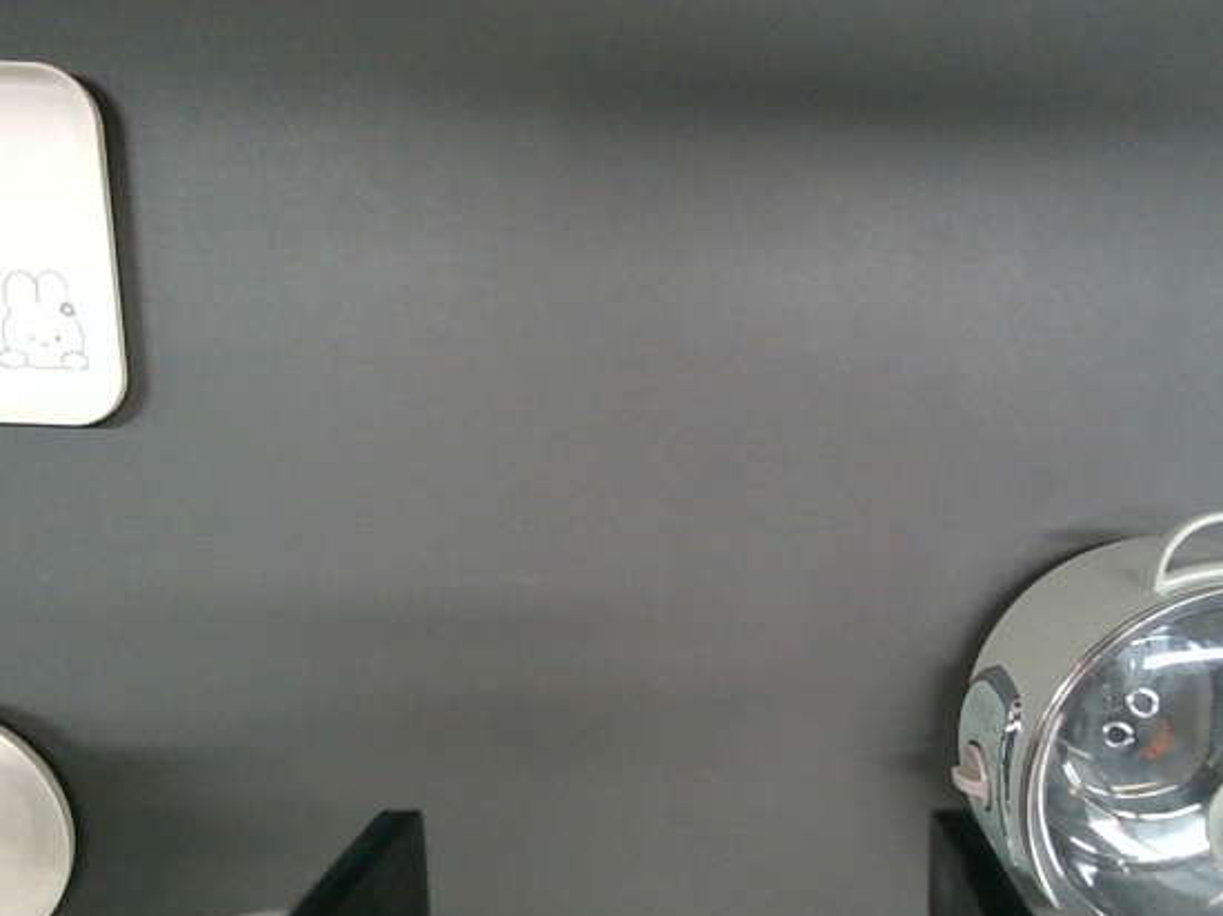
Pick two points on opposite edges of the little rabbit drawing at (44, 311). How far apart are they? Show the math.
Real span ≈ 6.0 cm
Edges: (44, 274), (44, 367)
Span in pixels = 367 - 274 = 93 px
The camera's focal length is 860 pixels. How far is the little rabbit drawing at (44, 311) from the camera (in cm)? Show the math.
Depth = focal length * real span / span in pixels = 860 * 6.0 / 93 = 55.5 cm
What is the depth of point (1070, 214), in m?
0.538
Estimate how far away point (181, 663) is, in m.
0.602
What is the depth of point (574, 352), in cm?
55.8
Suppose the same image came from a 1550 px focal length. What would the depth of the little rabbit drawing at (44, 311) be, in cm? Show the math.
Depth = focal length * real span / span in pixels = 1550 * 6.0 / 93 = 100.0 cm
